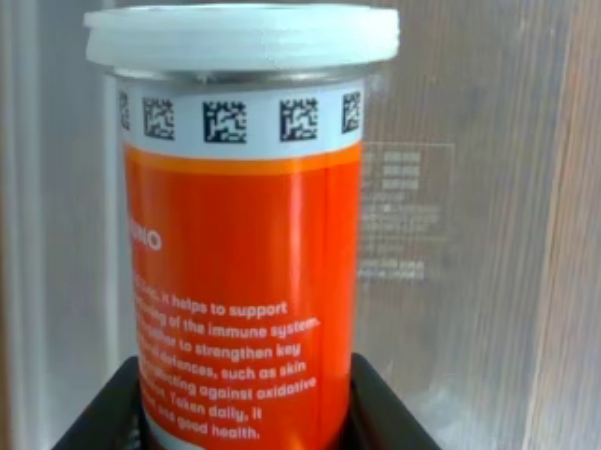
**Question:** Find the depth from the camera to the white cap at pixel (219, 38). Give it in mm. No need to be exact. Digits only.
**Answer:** 62

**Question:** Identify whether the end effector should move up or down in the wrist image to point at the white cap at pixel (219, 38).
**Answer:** up

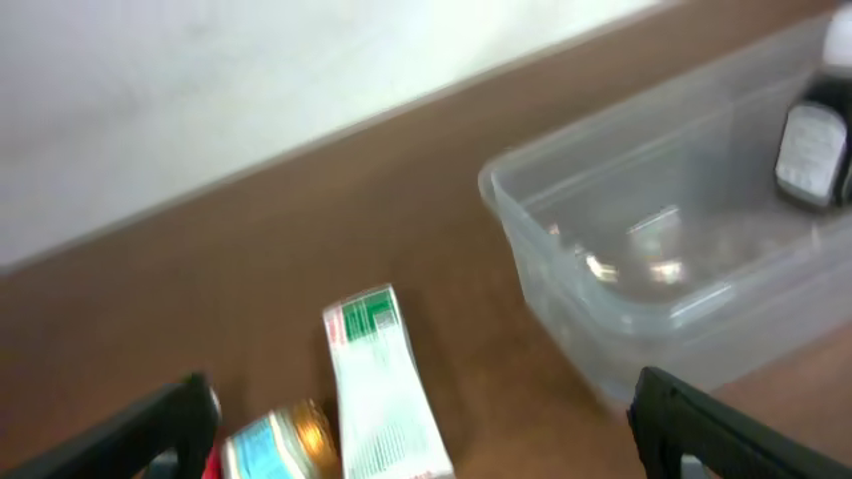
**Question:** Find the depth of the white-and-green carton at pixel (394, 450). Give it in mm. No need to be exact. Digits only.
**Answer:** 208

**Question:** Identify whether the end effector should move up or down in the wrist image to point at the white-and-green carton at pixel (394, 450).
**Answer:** down

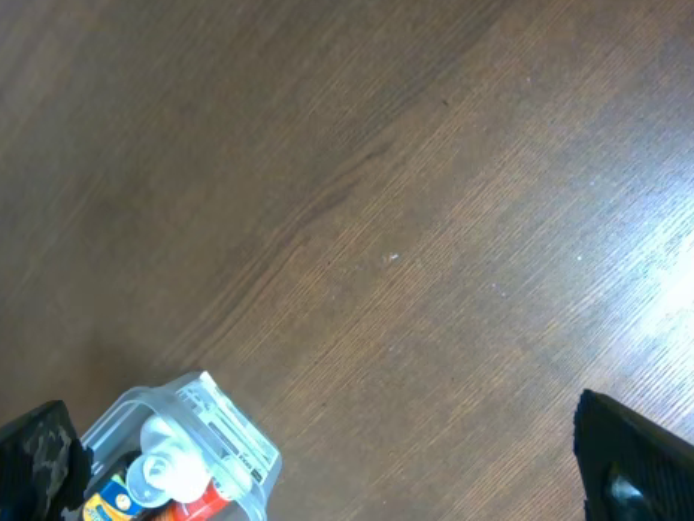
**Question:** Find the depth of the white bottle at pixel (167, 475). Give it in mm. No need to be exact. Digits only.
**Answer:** 350

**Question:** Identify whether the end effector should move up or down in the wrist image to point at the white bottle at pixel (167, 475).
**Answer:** down

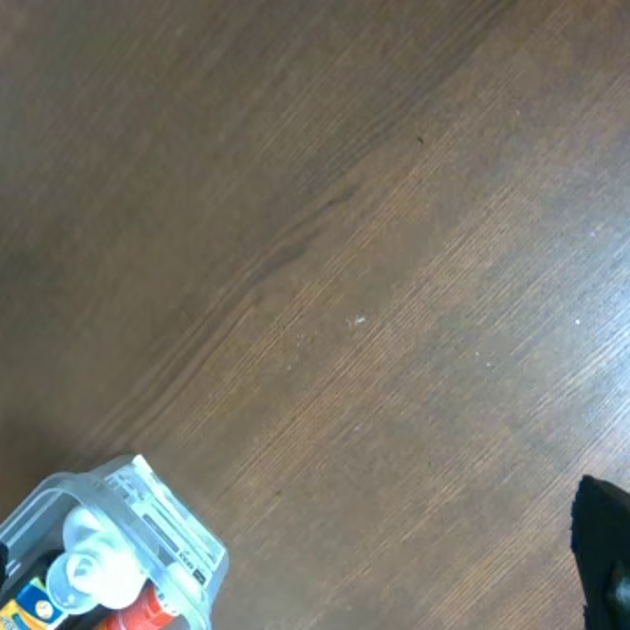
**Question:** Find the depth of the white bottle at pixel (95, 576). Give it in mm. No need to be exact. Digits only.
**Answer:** 350

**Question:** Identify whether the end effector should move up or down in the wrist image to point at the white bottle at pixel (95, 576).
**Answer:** down

